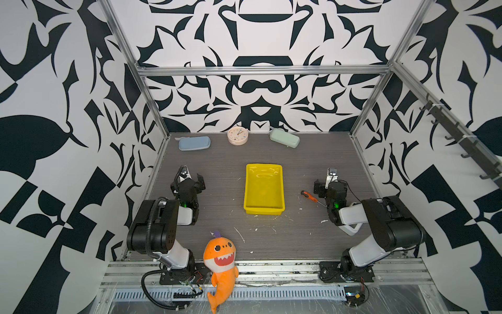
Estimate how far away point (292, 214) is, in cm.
90.9
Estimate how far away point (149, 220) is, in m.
0.44
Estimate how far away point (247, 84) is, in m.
1.03
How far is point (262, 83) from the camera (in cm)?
103.1
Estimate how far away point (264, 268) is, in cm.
76.9
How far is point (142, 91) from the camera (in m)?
1.02
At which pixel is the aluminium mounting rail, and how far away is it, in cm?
(251, 272), 76.5 cm
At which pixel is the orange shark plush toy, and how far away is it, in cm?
(219, 253), 72.0 cm
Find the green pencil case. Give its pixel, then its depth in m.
(279, 135), 1.195 m
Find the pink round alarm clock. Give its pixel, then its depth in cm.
(237, 136), 118.3 cm
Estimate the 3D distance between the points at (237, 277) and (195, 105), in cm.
88.1
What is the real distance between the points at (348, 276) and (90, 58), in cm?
118.6
